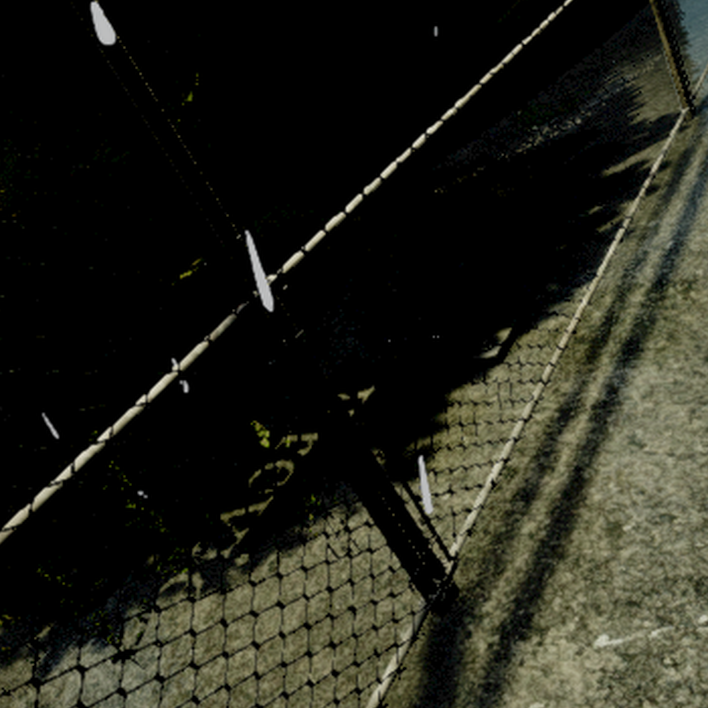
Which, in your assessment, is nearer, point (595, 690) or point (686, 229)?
point (595, 690)

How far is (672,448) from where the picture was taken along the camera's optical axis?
290cm

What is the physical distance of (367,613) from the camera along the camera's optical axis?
110 inches

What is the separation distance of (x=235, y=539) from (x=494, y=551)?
5.50 feet

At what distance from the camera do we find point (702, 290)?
3824 mm

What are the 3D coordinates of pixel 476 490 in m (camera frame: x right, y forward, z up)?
(0.56, 3.16, -0.67)

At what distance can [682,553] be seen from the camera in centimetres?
242

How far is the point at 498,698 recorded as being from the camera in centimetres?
219

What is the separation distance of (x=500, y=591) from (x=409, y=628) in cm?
39

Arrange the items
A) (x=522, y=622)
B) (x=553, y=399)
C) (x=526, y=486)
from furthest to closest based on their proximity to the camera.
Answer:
(x=553, y=399) → (x=526, y=486) → (x=522, y=622)

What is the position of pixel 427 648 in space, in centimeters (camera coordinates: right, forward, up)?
(27, 249, -115)

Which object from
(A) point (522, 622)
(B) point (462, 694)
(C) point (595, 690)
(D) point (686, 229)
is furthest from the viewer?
(D) point (686, 229)

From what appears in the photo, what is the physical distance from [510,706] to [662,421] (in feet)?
4.91

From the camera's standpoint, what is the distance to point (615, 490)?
2798 mm

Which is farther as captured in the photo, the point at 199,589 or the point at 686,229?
the point at 686,229

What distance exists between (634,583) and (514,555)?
469 millimetres

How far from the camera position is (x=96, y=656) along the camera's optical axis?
11.2ft

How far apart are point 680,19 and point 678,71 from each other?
4484 millimetres

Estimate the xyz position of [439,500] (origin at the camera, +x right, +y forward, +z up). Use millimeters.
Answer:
(400, 3220, -738)

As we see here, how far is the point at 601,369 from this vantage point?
354cm

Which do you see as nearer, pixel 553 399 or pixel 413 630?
pixel 413 630

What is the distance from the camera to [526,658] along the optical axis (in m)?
2.28

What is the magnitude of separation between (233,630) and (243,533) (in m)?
0.77
